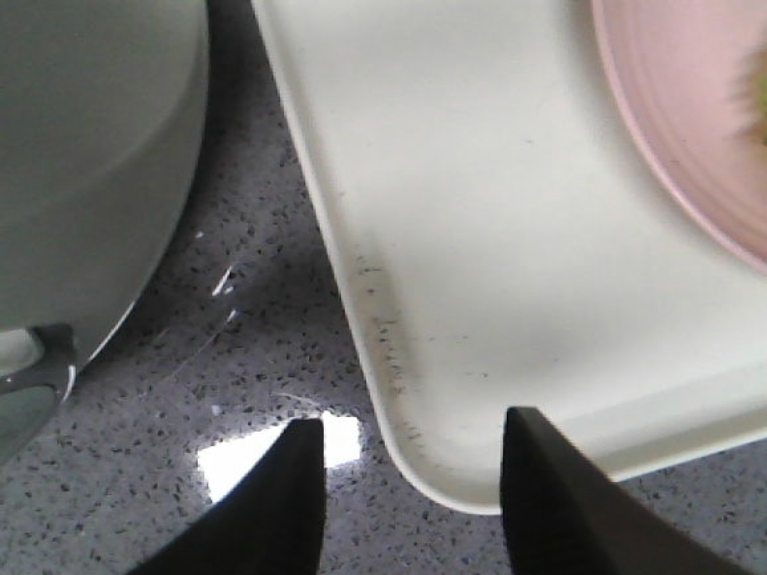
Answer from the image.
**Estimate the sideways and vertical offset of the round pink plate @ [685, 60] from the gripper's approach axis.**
9.0 centimeters to the right, then 6.3 centimeters up

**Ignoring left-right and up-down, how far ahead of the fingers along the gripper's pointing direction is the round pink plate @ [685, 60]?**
12.1 centimeters

